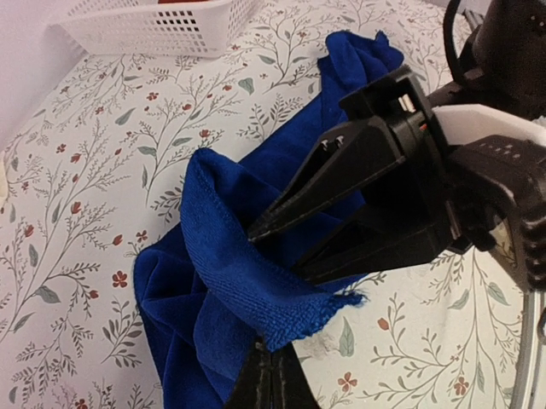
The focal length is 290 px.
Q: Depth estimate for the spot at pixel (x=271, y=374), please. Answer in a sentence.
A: The depth is 7.2 centimeters.
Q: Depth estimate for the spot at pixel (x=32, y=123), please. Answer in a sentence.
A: The depth is 34.2 centimeters.
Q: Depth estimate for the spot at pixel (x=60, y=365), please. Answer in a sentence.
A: The depth is 19.0 centimeters.
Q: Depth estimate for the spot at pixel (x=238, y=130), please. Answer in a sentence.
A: The depth is 30.6 centimeters.
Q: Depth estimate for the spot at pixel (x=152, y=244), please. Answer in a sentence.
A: The depth is 24.8 centimeters.
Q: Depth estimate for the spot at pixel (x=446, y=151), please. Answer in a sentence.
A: The depth is 11.6 centimeters.
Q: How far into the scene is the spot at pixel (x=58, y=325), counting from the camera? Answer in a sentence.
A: That's 20.9 centimeters.
